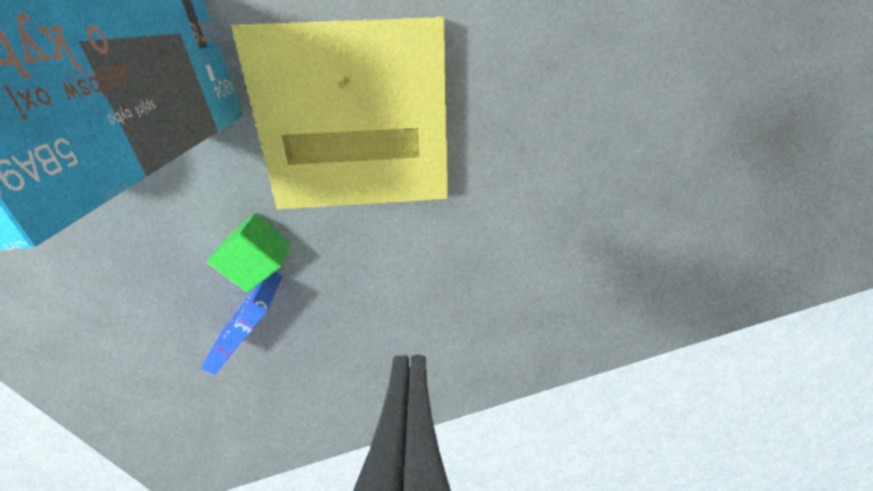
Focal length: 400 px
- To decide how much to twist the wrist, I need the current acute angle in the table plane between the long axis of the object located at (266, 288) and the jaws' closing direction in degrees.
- 48 degrees.
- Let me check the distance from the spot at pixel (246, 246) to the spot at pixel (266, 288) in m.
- 0.050m.
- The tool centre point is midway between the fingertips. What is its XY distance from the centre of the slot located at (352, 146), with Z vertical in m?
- 0.044m.
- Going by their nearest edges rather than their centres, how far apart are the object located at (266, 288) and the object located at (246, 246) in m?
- 0.005m.
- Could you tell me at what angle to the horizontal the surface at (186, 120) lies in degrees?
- 90 degrees.
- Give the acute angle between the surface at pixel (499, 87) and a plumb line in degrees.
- 90 degrees.
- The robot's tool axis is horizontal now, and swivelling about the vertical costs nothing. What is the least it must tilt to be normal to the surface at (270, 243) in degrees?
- 0 degrees.
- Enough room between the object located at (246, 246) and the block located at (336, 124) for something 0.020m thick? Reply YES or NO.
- YES.
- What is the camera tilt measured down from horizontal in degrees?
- 60 degrees.
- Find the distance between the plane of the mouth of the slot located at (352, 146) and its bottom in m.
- 0.016m.
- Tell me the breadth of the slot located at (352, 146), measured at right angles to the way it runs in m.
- 0.022m.
